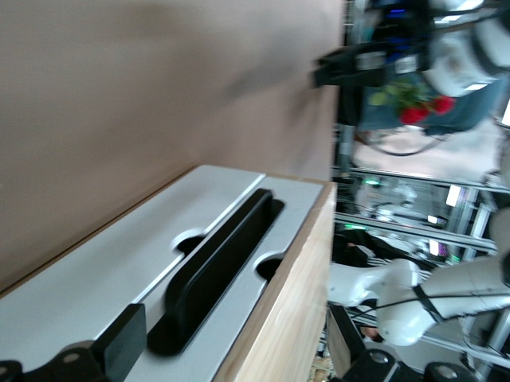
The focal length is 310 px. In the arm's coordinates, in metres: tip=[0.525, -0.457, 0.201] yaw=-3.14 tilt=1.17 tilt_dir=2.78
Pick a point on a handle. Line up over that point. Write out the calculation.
Handle: at (216, 271)
Going straight down, the gripper lands at: (5, 233)
Error right in the picture ≈ 0.048 m
Error up in the picture ≈ -0.022 m
Picture right, in the arm's axes = (cos(yaw), sin(yaw)) = (cos(-3.14), sin(-3.14)) = (-1.000, -0.002)
Picture up, in the arm's axes = (-sin(yaw), cos(yaw)) = (0.002, -1.000)
Move = error right × picture right + error up × picture up = 0.048 × (-1.000, -0.002) + (-0.022) × (0.002, -1.000) = (-0.048, 0.022) m
Target = tip + move = (0.525, -0.457) + (-0.048, 0.022) = (0.477, -0.435) m
Distance to move = √((-0.048)² + 0.022²) = 0.053 m
Lined up to begin with (within 0.02 m)? 0.053 ≥ 0.02, so no
